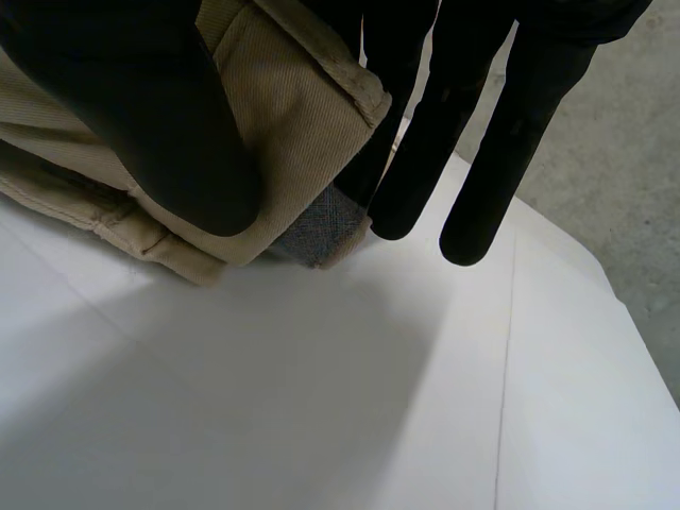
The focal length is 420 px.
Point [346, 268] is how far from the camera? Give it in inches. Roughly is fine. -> 7
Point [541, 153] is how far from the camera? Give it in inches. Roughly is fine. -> 21
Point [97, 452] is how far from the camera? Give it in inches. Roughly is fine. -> 3
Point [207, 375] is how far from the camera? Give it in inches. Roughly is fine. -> 4
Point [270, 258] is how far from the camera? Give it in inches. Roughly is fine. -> 6
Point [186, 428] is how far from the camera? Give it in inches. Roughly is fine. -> 4
